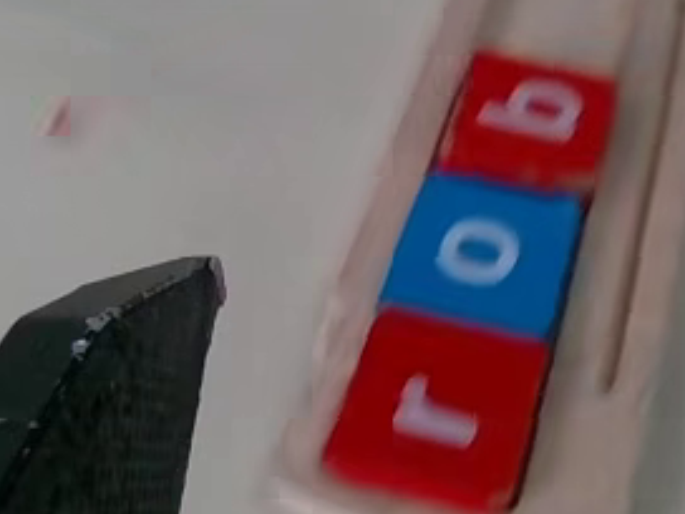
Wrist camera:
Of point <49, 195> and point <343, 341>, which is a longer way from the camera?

point <49, 195>

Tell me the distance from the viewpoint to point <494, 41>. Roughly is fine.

~8 inches

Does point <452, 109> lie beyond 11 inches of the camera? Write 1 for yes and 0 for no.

0

